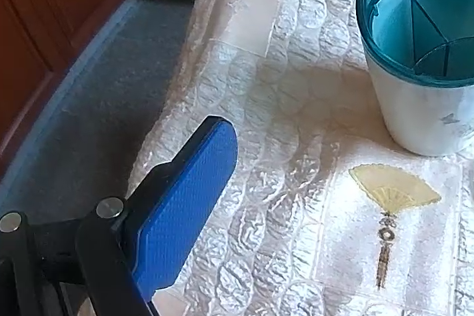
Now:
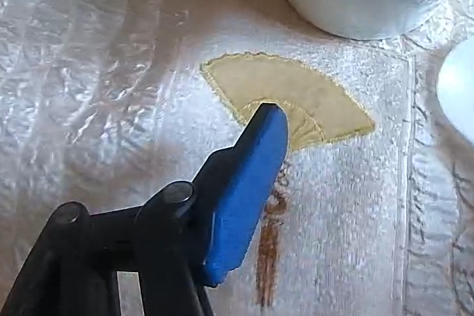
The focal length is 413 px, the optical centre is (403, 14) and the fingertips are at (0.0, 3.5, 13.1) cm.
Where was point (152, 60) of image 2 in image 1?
[319, 168]
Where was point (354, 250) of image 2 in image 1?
[429, 259]
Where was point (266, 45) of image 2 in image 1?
[383, 160]
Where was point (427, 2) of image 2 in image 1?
[466, 134]
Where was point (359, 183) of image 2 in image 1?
[433, 226]
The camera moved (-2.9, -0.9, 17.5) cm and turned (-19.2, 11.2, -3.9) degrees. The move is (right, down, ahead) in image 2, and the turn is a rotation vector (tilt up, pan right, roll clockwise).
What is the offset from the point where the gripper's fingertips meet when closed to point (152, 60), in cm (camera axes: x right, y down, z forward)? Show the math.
Same point in image 1: (319, 168)
Lens distortion: too large to triangulate
Depth ≈ 16.4 cm
Right of the camera ≈ -11.6 cm
Down from the camera ≈ 2.1 cm
From the fingertips = (right, down, depth) - fingertips = (-11.6, 2.1, 16.4) - (0.0, 3.5, 13.1) = (-11.6, -1.4, 3.3) cm
Would the fingertips close on that exact spot? no
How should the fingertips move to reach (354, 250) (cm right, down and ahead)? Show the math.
Same point in image 1: (429, 259)
Lens distortion: too large to triangulate
Depth ≈ 14.7 cm
Right of the camera ≈ -2.0 cm
Down from the camera ≈ 9.6 cm
From the fingertips = (right, down, depth) - fingertips = (-2.0, 9.6, 14.7) - (0.0, 3.5, 13.1) = (-2.0, 6.1, 1.6) cm
Would the fingertips close on that exact spot? no
